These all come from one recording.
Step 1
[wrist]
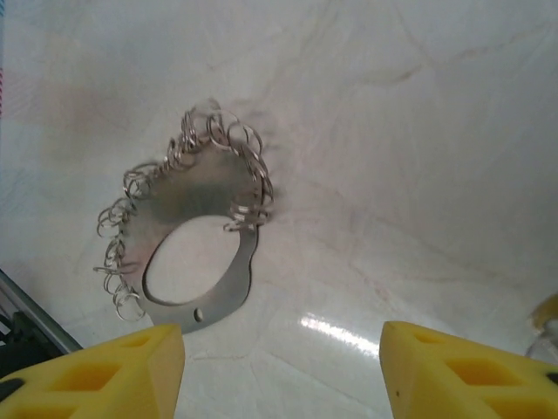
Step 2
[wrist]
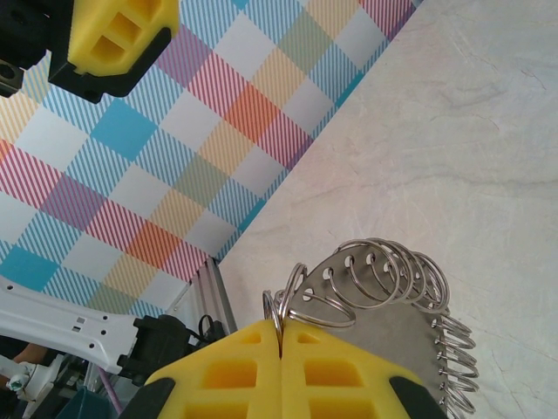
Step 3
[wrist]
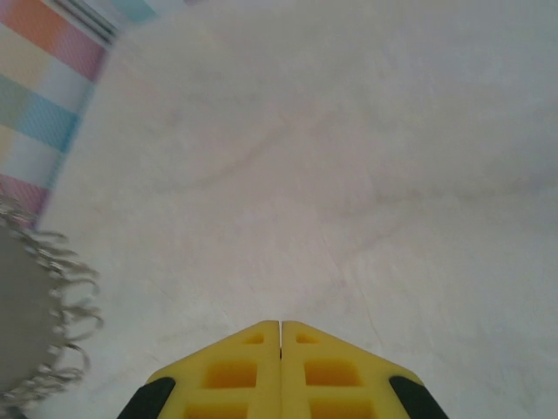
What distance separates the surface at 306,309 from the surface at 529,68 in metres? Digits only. 0.271
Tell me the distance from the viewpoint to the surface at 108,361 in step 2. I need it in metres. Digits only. 0.398
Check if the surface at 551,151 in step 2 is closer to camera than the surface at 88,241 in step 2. Yes.
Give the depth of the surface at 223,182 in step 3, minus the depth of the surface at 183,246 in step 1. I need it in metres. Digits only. 0.181
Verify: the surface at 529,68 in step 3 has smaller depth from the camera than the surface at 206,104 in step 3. Yes.
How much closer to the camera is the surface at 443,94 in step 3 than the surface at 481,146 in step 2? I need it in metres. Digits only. 0.066
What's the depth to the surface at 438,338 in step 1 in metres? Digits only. 0.078
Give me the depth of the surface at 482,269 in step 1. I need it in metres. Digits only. 0.122
